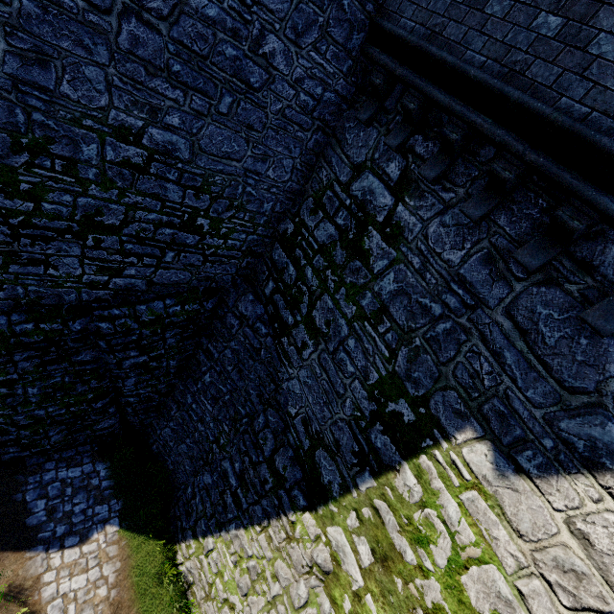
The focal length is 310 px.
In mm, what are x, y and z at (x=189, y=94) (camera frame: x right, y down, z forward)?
(-1914, -3461, 5000)

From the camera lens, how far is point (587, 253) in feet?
11.6

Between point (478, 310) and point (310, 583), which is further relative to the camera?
point (310, 583)

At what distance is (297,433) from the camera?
7.24m

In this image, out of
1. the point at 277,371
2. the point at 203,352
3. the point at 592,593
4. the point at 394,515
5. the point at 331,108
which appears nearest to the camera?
the point at 592,593

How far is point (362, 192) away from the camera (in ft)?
19.7

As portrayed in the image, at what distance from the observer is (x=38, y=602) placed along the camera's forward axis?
742 centimetres

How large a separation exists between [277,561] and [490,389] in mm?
6417

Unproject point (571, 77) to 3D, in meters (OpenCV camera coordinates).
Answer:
(2.83, -2.46, 3.29)

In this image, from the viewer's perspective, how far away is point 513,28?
3.71m

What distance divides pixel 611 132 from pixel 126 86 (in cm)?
613

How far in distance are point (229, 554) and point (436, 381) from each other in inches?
297

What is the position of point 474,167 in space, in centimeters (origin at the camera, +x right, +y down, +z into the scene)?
(244, -203, 447)

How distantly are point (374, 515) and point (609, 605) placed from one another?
310 centimetres

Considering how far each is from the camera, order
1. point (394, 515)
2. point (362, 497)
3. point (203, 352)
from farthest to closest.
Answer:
point (203, 352), point (362, 497), point (394, 515)

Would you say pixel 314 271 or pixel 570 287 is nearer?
pixel 570 287

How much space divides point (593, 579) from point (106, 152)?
28.9 ft

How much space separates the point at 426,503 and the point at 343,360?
8.86ft

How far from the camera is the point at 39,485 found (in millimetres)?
8758

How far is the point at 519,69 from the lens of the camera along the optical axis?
365 centimetres

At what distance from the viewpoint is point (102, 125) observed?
190 inches

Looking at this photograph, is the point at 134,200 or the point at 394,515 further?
the point at 134,200

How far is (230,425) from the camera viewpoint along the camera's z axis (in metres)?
8.78
